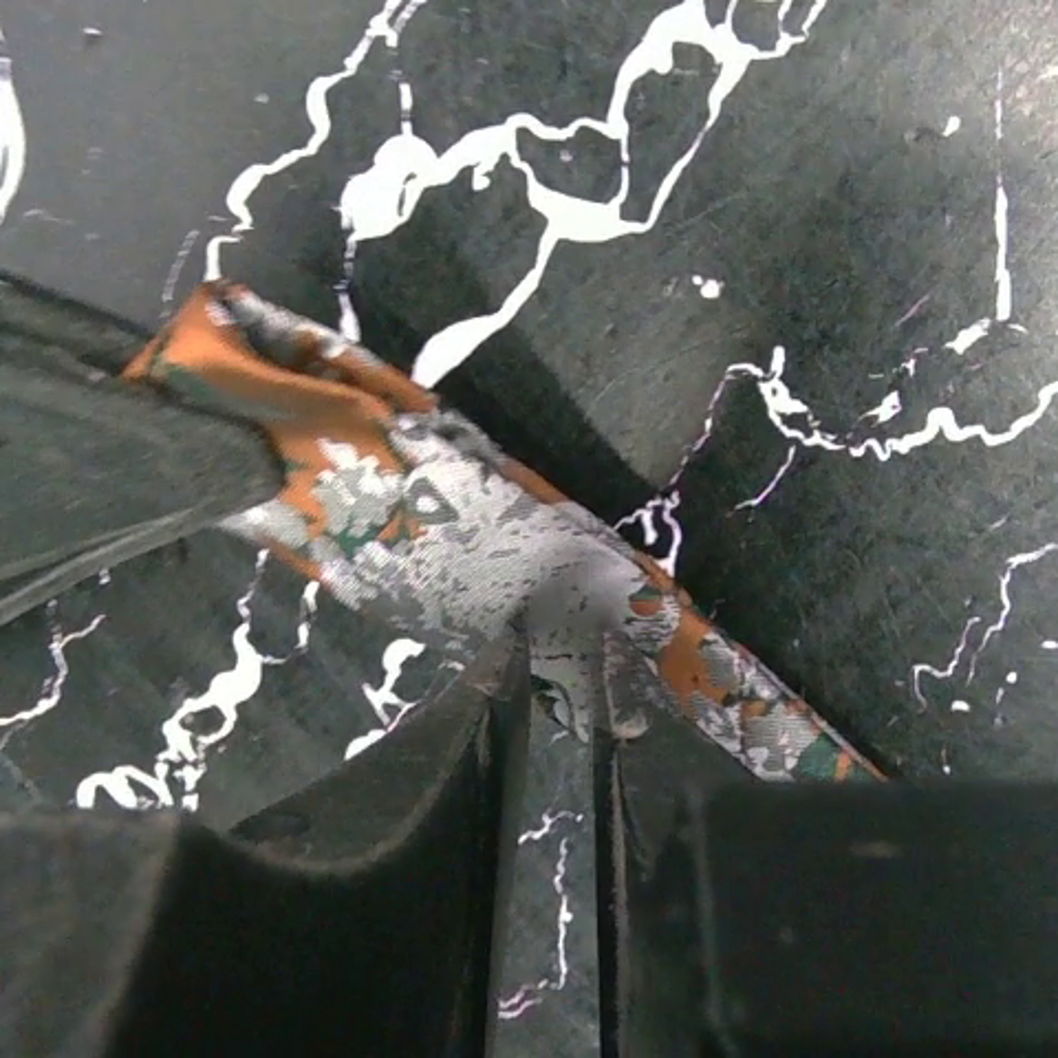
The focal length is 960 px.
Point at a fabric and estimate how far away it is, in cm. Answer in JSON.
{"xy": [411, 516], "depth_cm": 13.8}
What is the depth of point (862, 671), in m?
0.154
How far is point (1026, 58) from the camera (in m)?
0.122
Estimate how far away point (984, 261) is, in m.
0.131
